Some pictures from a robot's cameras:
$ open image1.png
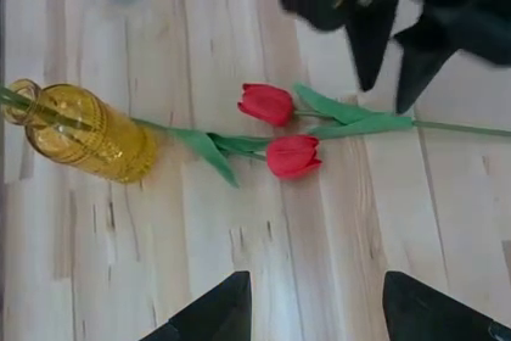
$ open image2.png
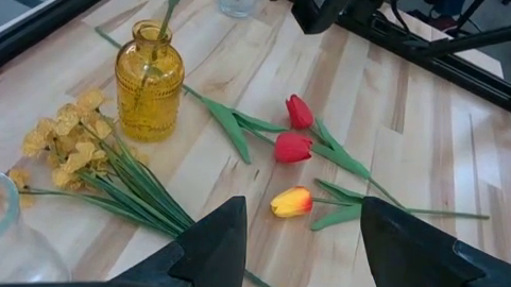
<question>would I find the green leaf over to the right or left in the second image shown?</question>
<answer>Right</answer>
